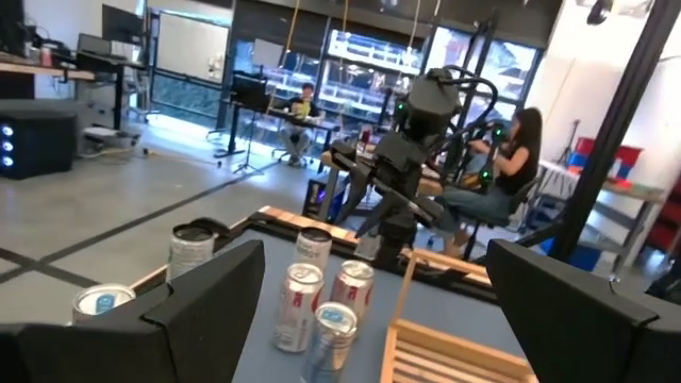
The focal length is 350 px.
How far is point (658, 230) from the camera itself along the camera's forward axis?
2754 mm

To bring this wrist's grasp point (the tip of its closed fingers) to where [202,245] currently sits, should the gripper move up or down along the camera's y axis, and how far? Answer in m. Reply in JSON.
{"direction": "down", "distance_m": 0.049}

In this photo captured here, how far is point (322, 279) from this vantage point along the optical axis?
51.0 centimetres

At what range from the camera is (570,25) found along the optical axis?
11.771 feet

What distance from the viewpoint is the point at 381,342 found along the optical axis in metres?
0.58

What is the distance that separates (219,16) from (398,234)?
4386 millimetres

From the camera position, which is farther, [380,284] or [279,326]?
[380,284]

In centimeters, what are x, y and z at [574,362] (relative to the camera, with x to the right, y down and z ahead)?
(4.8, 3.5, 7.1)

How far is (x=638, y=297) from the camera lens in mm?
65

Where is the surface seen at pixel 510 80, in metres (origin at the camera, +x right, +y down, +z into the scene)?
(1.928, -1.335, 3.975)

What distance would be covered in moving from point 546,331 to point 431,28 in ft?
14.56

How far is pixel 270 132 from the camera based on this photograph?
4.24m

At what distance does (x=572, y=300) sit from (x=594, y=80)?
14.453 feet

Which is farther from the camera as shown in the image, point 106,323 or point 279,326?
point 279,326

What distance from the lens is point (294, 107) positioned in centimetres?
385.0

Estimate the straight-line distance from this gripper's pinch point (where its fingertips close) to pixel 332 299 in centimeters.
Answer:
47.1

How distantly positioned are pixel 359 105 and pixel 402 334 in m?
3.70

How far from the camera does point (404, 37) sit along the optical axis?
155.97 inches

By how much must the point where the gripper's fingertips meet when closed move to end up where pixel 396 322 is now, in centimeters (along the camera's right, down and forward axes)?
(7.9, 20.1, 48.1)

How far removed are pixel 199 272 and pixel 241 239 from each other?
2.565ft

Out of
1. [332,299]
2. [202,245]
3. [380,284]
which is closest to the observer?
[202,245]

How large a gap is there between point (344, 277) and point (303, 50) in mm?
4058

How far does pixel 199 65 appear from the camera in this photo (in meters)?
4.26

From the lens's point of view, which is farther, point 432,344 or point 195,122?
point 195,122

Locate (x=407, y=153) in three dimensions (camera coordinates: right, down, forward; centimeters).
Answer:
(9.0, -6.0, 49.7)

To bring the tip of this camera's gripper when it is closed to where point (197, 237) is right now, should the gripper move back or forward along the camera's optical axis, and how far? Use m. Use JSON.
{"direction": "forward", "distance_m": 0.359}

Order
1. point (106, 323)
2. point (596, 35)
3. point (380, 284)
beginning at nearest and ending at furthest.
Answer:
point (106, 323) < point (380, 284) < point (596, 35)
